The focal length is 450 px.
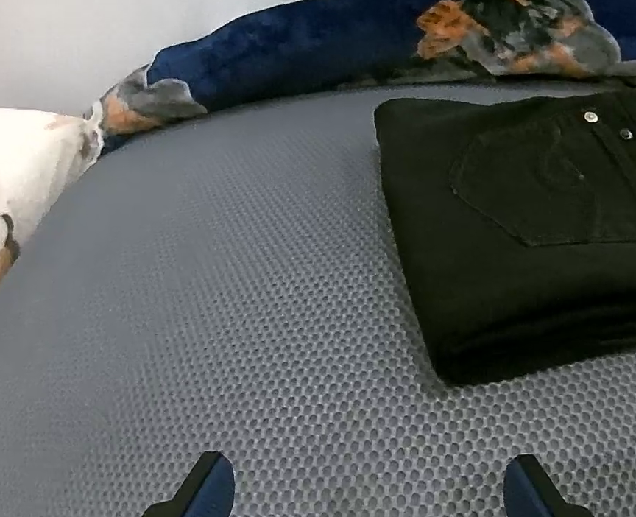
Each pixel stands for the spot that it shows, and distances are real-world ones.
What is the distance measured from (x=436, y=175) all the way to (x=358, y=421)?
0.158 m

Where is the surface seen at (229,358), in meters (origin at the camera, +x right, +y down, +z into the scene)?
(-0.049, 0.053, 0.239)

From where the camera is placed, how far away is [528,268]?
7.94 inches

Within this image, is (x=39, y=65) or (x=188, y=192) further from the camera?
(x=39, y=65)

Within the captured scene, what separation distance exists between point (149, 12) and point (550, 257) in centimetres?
59.2

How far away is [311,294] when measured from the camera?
262mm

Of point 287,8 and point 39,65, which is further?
point 39,65

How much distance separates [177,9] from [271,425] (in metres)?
0.560

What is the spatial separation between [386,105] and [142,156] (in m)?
0.297

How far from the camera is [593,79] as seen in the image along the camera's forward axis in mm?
423

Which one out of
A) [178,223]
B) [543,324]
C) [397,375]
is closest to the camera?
[543,324]

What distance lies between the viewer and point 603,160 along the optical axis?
0.821ft

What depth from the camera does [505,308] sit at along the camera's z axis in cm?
18.2

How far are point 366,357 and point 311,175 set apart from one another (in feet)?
0.604

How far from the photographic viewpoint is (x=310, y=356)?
0.753 feet

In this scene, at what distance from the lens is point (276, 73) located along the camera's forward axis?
0.472 m

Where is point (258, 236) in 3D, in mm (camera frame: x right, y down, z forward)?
(-41, -16, 314)

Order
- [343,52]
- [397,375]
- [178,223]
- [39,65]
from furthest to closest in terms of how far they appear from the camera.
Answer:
[39,65] > [343,52] > [178,223] > [397,375]

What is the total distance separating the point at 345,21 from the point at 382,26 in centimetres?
3.9

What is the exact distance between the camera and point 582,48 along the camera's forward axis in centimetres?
38.8

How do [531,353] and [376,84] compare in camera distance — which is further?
[376,84]

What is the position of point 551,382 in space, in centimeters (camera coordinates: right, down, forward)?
(11.1, 5.6, 18.8)

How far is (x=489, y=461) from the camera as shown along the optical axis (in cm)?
16.6
